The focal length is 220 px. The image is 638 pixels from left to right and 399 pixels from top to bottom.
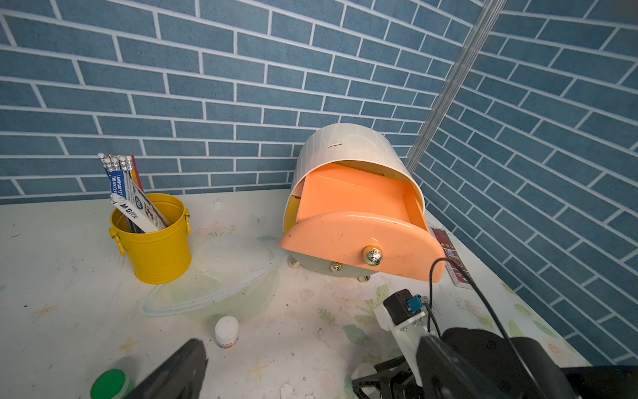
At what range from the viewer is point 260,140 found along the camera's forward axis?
579mm

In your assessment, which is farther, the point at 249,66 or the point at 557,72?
the point at 557,72

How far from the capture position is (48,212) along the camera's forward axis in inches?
16.94

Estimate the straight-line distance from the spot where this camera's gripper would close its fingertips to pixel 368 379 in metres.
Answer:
0.28

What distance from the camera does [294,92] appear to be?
0.54 metres

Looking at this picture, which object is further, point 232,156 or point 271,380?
point 232,156

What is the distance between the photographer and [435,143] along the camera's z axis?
807mm

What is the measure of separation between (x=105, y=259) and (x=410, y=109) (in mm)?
868

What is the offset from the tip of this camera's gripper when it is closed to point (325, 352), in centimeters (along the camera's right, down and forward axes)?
(2.3, 16.4, 27.5)

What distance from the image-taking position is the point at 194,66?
0.43 m

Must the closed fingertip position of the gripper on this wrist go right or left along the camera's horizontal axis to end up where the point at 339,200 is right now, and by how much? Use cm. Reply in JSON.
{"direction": "right", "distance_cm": 4.2}

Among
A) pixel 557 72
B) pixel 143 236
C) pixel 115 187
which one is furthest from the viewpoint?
pixel 557 72

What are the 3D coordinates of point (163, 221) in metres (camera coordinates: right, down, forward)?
(-0.237, 0.012, 0.358)

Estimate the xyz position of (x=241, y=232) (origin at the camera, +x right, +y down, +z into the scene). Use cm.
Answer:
(-16.0, 4.2, 51.2)

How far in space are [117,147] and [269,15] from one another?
0.39m

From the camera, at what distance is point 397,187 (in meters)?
0.40

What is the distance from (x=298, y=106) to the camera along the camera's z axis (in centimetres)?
56.5

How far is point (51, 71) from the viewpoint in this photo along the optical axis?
36.2 centimetres

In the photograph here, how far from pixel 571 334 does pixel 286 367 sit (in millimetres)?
701

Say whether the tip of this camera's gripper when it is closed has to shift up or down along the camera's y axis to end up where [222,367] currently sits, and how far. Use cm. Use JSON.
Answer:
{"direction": "down", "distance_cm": 15.8}

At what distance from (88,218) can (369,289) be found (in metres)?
0.58

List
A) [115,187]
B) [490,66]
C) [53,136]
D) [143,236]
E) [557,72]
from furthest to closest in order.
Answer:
[490,66] > [557,72] > [53,136] > [143,236] > [115,187]

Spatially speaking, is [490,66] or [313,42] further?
[490,66]

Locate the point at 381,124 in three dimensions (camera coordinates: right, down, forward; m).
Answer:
(0.228, -0.269, 0.724)

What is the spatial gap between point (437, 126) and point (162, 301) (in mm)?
914

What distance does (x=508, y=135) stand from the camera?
61.2 centimetres

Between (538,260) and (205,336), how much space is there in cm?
79.5
